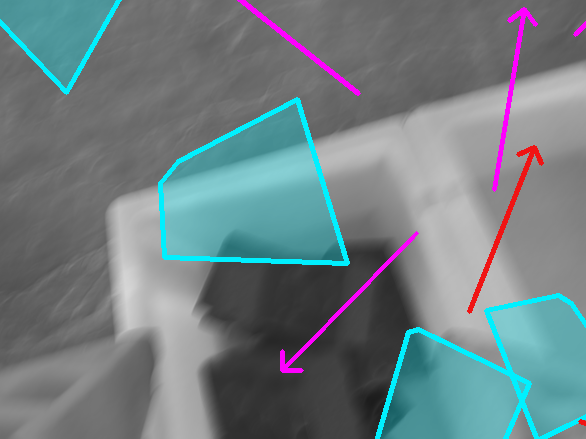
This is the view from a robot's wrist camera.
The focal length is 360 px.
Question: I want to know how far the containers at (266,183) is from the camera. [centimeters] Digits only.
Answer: 13.7

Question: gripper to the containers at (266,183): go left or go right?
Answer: left

